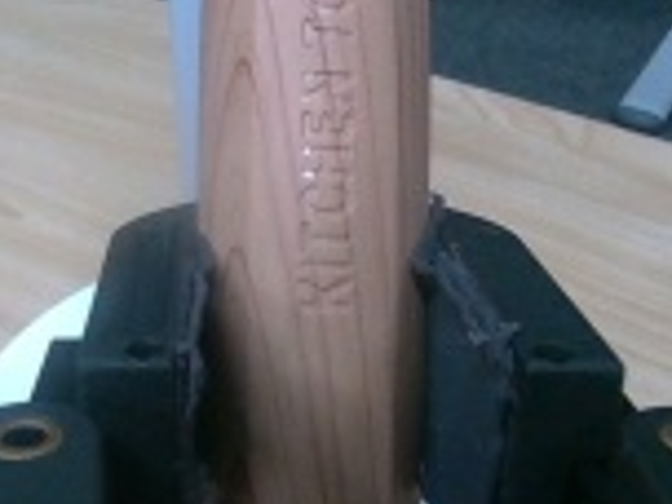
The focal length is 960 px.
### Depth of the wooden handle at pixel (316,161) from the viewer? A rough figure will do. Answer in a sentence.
That's 9 centimetres.

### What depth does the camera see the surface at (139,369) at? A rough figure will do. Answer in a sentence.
The depth is 7 centimetres.

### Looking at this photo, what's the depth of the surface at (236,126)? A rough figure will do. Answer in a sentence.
I'd estimate 9 centimetres.

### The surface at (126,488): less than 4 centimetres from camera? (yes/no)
no

